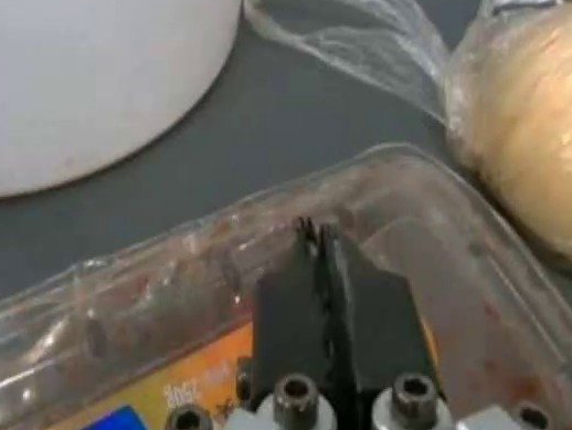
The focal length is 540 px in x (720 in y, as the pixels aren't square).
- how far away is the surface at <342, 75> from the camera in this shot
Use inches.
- 9.2 inches
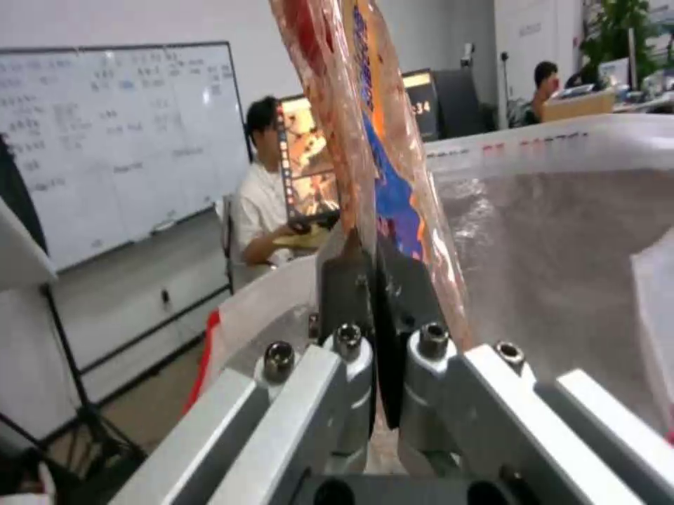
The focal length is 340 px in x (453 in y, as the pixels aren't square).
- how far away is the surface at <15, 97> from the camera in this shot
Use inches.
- 74.2 inches
